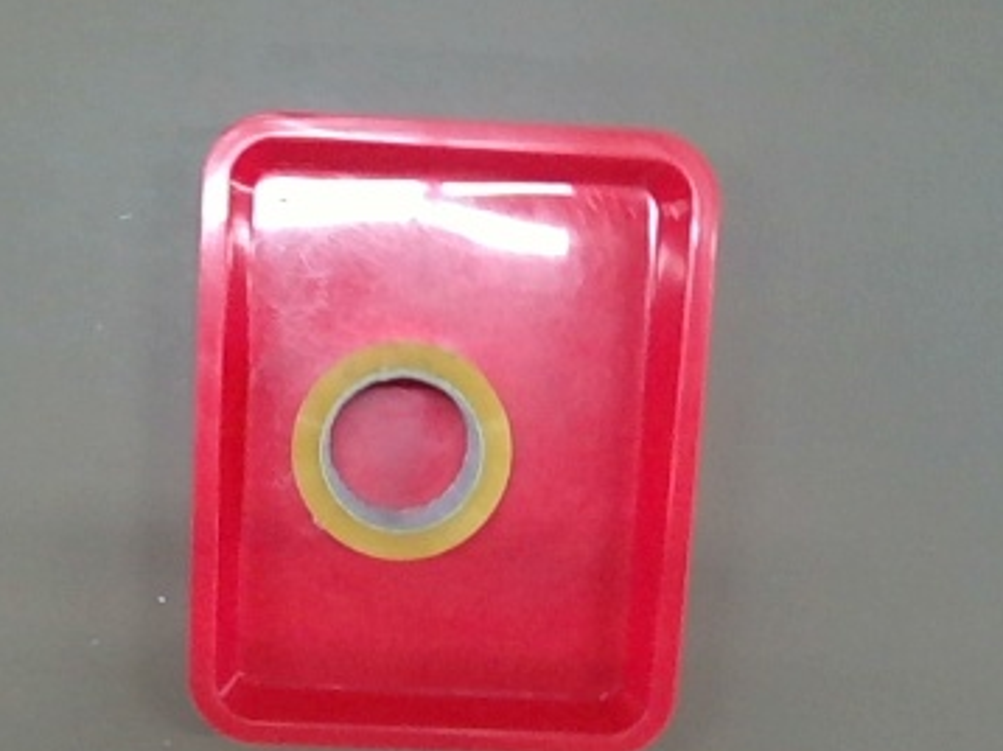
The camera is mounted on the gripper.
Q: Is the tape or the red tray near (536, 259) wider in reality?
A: The red tray
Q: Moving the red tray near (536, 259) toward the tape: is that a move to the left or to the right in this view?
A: Left
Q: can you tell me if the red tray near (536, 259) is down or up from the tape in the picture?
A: Up
